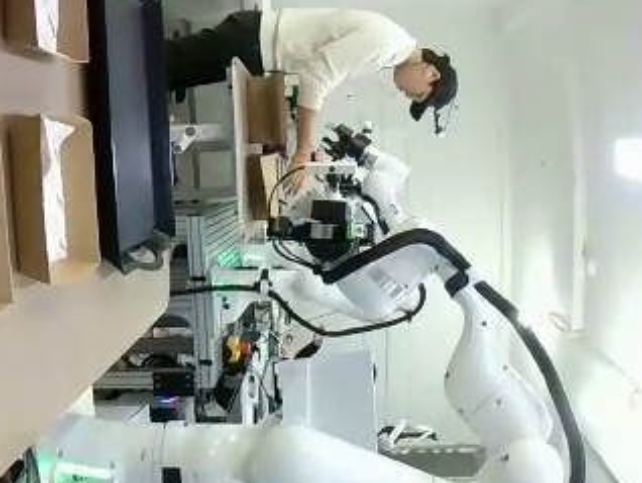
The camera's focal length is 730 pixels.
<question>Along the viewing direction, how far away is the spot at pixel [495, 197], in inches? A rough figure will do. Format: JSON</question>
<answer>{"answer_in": 195}</answer>
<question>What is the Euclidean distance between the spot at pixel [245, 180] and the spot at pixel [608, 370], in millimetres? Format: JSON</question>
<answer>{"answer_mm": 2396}</answer>
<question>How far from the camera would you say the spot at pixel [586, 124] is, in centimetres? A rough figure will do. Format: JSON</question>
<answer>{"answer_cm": 411}</answer>
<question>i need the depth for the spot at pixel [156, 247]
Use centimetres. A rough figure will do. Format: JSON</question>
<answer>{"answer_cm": 100}</answer>
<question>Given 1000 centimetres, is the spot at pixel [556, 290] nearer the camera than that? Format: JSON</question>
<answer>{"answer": true}</answer>
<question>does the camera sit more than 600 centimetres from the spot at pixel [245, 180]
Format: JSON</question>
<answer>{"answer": false}</answer>
